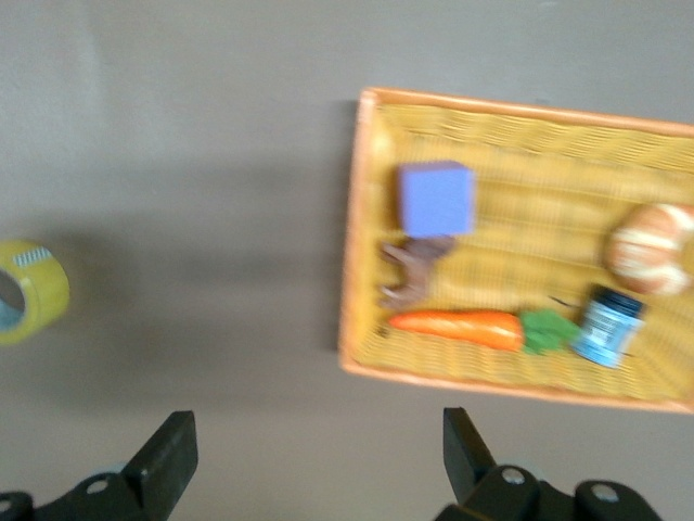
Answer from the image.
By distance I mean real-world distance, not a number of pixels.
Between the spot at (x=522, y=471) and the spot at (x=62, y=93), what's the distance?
532 mm
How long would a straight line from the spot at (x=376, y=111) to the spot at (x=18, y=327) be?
436 mm
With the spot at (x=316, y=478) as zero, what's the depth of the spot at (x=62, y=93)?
-107 mm
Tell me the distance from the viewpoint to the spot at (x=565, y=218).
450 mm
